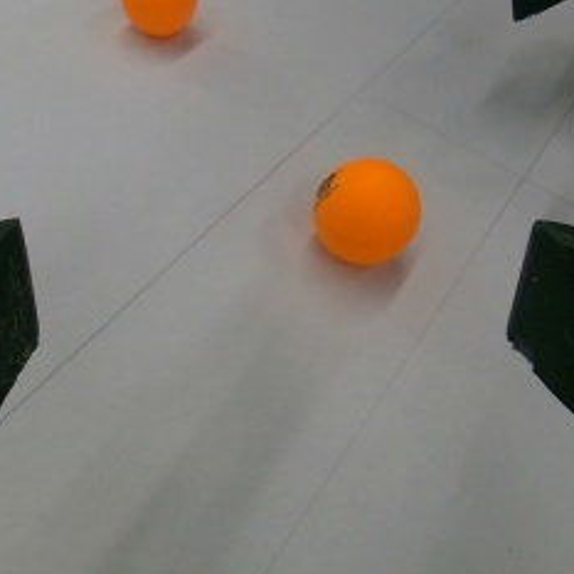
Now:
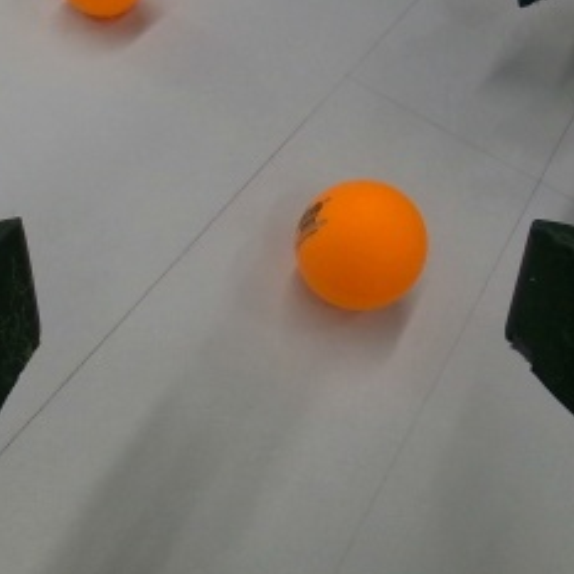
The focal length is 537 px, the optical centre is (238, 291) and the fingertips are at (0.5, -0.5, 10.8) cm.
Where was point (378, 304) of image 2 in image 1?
[378, 259]
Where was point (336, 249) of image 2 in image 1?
[345, 209]
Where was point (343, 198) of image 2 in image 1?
[353, 169]
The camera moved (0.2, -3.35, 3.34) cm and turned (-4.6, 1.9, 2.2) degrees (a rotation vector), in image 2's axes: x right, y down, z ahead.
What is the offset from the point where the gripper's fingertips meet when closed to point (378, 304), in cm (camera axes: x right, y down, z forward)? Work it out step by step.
Same point in image 1: (378, 259)
Lens distortion: small
With the camera's turn undone = (378, 259) rotated by (4.6, -1.9, -2.2) degrees = (358, 211)
Shift in y = 211 - 304 = -93 px
Pixels from centre = 211 - 291 = -80 px
Depth = (focal length * move down - pixels from centre * move ahead) / shift = (537 * (-3.35) - (-80) * 3.34) / (-93) = (-1798.95 - (-267.2)) / (-93) = -1531.75 / (-93) = 16.5 cm
Right of the camera = (x - centre x) * depth / focal length = (378 - 238) * 16.5 / 537 = 4.3 cm
Down from the camera = (y - centre y) * depth / focal length = (304 - 291) * 16.5 / 537 = 0.4 cm
Offset = (right, down, depth) - fingertips = (4.3, 0.4, 16.5) - (0.5, -0.5, 10.8) = (3.8, 0.9, 5.7) cm
Would closing now pinch that exact spot? no
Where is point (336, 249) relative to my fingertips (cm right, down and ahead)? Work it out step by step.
Same point in image 1: (345, 209)
Lens distortion: small
With the camera's turn undone = (345, 209) rotated by (4.6, -1.9, -2.2) degrees = (324, 161)
Shift in y = 161 - 249 = -88 px
Pixels from centre = 161 - 291 = -130 px
Depth = (focal length * move down - pixels from centre * move ahead) / shift = (537 * (-3.35) - (-130) * 3.34) / (-88) = (-1798.95 - (-434.2)) / (-88) = -1364.75 / (-88) = 15.5 cm
Right of the camera = (x - centre x) * depth / focal length = (336 - 238) * 15.5 / 537 = 2.8 cm
Down from the camera = (y - centre y) * depth / focal length = (249 - 291) * 15.5 / 537 = -1.2 cm
Offset = (right, down, depth) - fingertips = (2.8, -1.2, 15.5) - (0.5, -0.5, 10.8) = (2.3, -0.7, 4.7) cm
Would closing now pinch that exact spot? no
